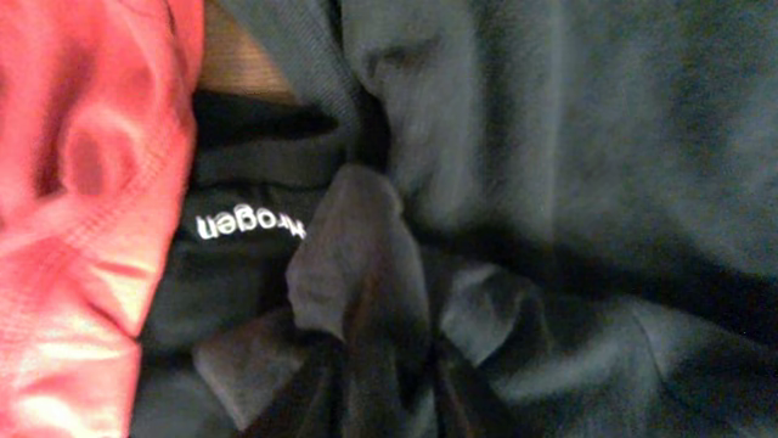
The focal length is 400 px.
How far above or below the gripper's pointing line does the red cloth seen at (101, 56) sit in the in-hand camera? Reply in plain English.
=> A correction of 0.064 meters up.
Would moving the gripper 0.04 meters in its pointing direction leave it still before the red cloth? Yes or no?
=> yes
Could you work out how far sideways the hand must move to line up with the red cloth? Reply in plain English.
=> It comes to 0.091 meters to the left.
